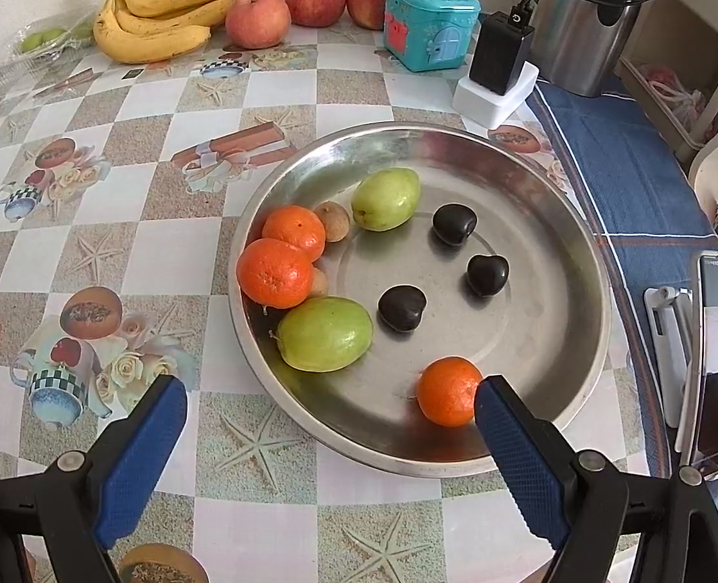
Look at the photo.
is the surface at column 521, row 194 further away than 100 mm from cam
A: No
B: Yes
B
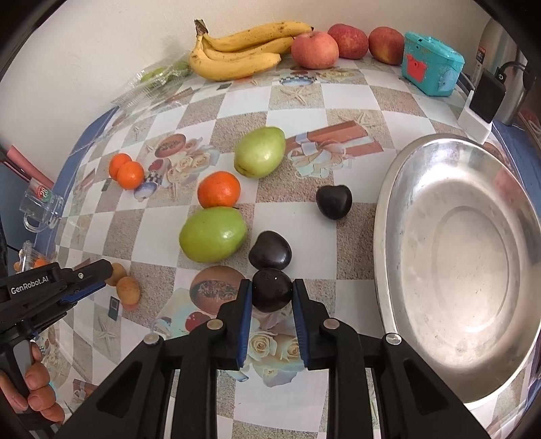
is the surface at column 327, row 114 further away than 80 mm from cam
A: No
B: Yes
B
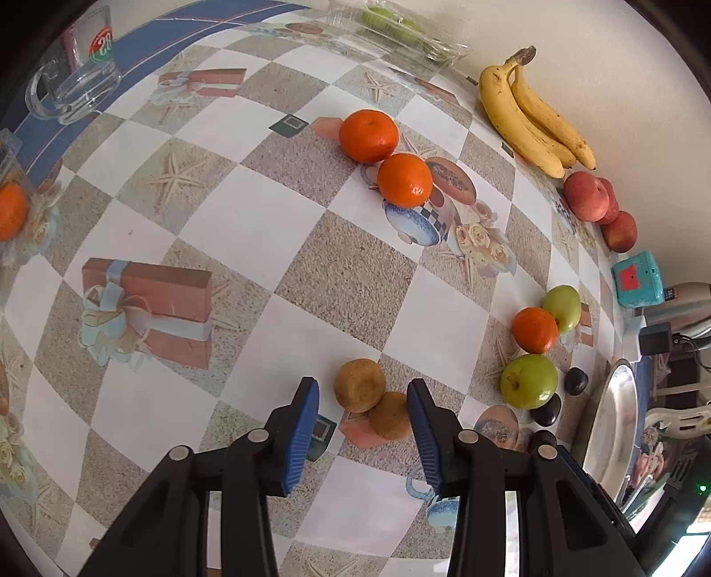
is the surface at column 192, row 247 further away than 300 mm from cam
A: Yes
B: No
B
